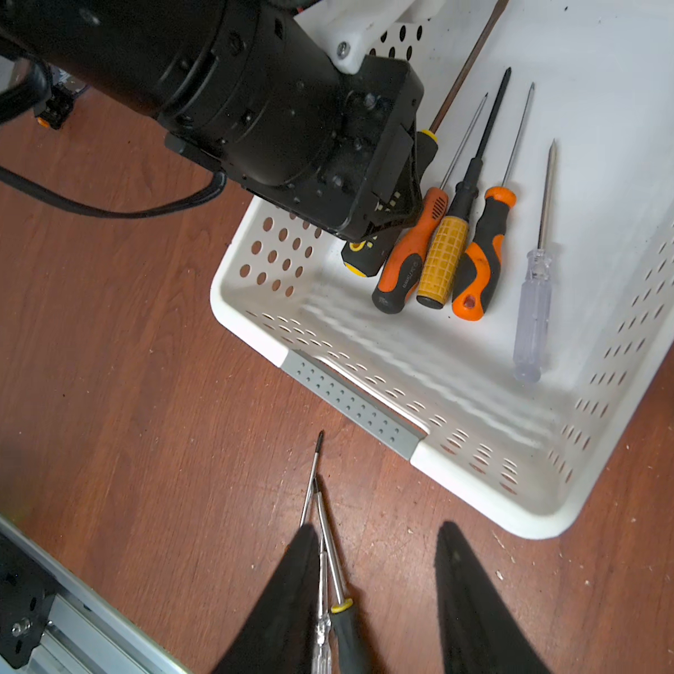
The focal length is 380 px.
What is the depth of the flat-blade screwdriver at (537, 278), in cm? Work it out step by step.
Actual size ≈ 14.6 cm
Opposite edges: (525, 381), (554, 140)
Apparent size = √((554 − 525)² + (381 − 140)²) = 243 px
Depth = focal length × actual size / apparent size = 380 × 14.6 / 243 = 22.8 cm
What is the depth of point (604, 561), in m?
0.21
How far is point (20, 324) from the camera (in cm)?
39.4
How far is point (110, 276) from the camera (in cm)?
36.1
